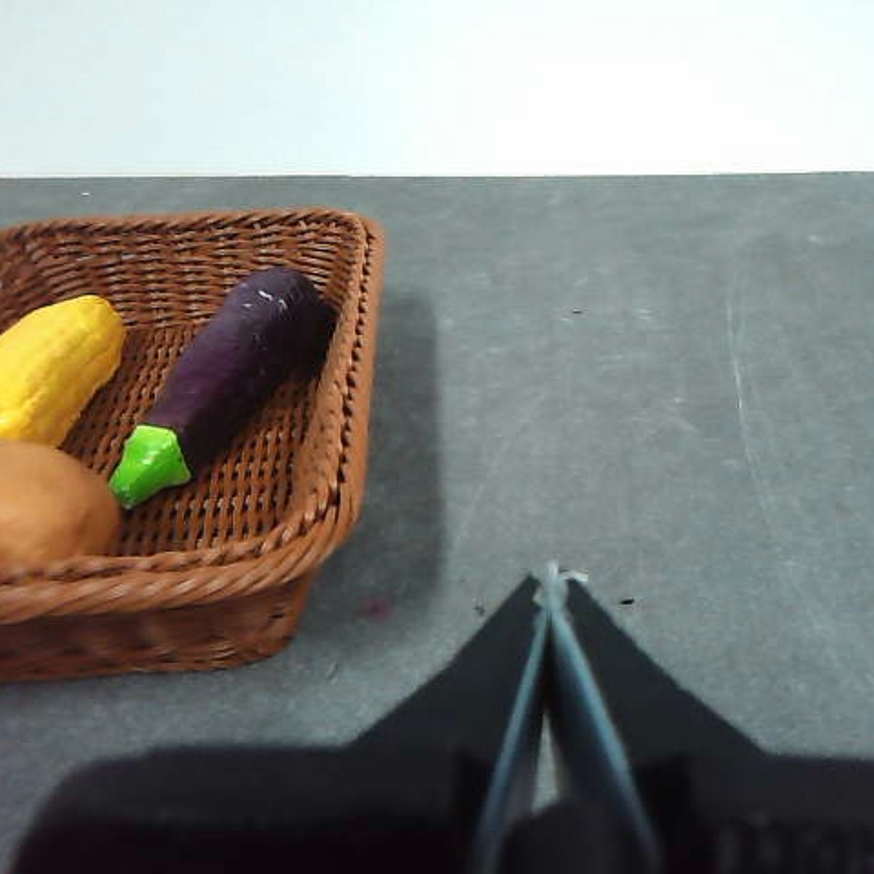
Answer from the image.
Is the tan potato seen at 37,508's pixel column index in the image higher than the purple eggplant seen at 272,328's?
no
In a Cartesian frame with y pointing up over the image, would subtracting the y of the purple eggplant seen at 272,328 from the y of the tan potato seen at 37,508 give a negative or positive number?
negative
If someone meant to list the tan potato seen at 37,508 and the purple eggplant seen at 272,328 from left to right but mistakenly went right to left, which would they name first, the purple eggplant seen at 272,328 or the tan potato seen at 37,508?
the purple eggplant
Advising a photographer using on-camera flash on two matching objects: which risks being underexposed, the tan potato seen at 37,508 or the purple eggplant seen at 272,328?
the purple eggplant
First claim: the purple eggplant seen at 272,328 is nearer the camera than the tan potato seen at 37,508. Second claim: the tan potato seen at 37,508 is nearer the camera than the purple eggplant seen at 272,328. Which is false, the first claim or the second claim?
the first claim
